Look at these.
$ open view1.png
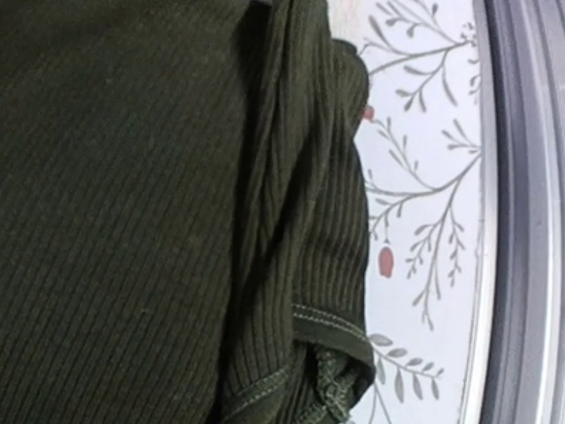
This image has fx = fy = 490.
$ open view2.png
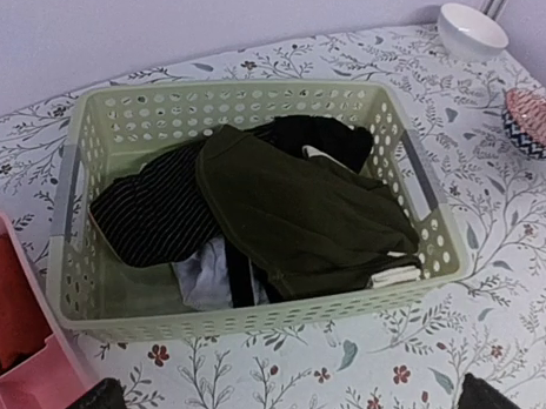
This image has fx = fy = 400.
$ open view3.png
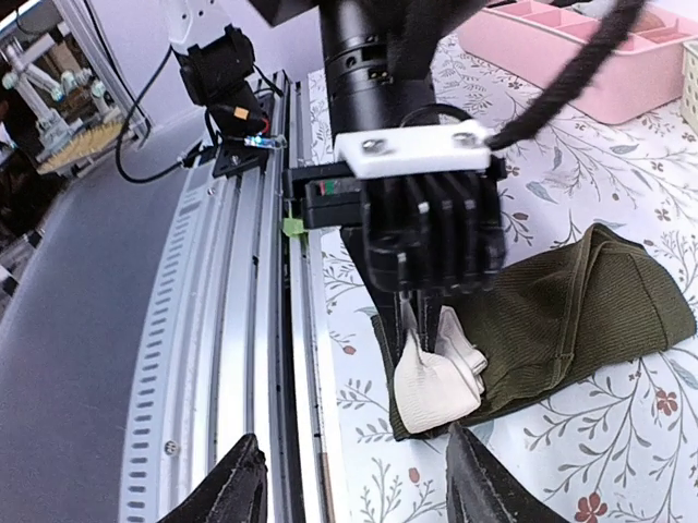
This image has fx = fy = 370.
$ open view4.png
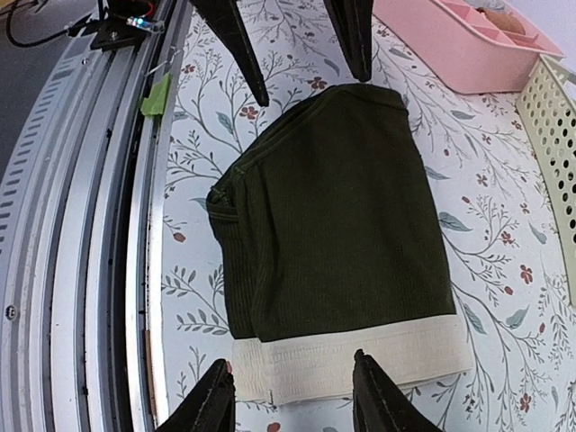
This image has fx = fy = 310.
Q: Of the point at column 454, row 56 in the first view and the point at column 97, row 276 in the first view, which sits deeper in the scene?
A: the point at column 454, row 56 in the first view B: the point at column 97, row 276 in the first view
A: A
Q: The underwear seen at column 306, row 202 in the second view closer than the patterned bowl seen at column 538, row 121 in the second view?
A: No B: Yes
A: B
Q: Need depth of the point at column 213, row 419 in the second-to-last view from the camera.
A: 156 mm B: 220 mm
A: B
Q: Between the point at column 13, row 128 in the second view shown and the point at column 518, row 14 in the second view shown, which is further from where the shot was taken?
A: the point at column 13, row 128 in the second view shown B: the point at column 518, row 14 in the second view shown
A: B
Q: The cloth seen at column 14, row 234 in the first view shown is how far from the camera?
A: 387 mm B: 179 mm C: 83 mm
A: C
